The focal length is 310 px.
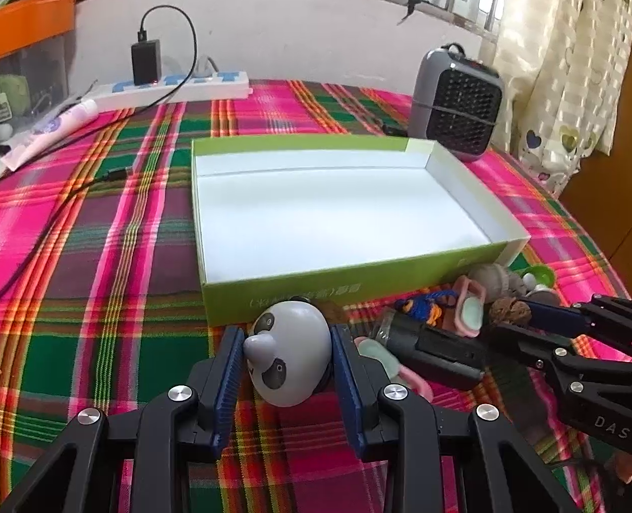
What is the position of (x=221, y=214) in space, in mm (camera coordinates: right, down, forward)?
(-66, -30, 211)

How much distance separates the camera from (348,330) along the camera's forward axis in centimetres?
11.6

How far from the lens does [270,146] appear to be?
244mm

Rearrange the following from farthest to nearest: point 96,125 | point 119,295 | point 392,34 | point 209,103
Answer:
point 392,34 > point 209,103 > point 96,125 > point 119,295

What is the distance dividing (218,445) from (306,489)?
2.81 inches

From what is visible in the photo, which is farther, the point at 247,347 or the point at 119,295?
the point at 119,295

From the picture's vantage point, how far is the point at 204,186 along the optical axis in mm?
230

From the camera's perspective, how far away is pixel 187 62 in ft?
1.530

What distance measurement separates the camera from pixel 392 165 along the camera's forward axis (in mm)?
297

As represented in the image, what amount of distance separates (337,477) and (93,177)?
0.291 m

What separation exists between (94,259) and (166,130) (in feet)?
0.644

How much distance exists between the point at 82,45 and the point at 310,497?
71.1cm

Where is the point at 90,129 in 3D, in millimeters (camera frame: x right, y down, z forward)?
(-281, -163, 291)

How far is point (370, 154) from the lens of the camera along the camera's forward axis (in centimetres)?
28.1

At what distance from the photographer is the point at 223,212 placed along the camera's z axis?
21.2 cm

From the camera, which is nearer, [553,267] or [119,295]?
[119,295]

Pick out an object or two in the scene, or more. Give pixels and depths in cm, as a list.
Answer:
- walnut (509, 311): 16.1 cm
- grey panda-face toy (290, 353): 11.1 cm
- empty green-and-white box (337, 285): 15.7 cm

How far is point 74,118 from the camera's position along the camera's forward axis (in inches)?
10.56
